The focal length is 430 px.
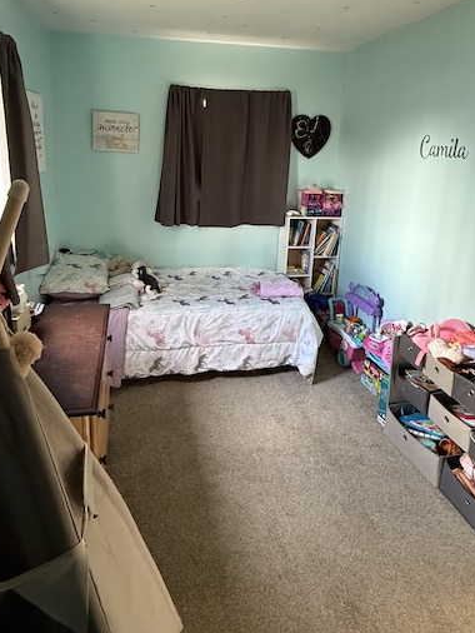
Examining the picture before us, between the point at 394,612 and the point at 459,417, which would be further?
the point at 459,417

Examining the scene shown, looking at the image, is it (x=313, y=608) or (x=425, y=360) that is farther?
(x=425, y=360)

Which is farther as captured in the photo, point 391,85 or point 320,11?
point 391,85

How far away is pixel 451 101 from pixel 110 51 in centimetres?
249

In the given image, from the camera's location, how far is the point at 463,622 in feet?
5.79

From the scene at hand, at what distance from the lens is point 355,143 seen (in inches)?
135

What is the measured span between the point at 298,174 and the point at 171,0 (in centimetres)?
189

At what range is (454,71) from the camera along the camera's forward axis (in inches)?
88.4

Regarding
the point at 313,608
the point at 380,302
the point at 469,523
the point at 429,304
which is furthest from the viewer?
the point at 380,302

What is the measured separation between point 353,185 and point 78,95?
2368 mm

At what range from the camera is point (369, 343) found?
9.68ft

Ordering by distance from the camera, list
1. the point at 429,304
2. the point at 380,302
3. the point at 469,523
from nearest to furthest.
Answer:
the point at 469,523, the point at 429,304, the point at 380,302

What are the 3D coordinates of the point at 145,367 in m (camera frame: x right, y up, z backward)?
(-0.63, -0.31, -3.00)

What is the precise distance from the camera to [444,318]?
259 centimetres

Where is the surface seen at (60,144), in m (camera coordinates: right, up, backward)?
(-1.43, 1.40, -3.23)

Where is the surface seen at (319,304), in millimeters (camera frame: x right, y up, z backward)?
(708, 143, -3816)

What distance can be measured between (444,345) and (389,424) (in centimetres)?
65

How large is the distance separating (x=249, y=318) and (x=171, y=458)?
106cm

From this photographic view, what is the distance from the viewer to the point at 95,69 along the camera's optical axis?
10.1ft

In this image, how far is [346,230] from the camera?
12.2 ft

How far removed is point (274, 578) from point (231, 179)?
2.76 m

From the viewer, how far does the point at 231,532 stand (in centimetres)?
204

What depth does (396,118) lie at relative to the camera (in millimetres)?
2819
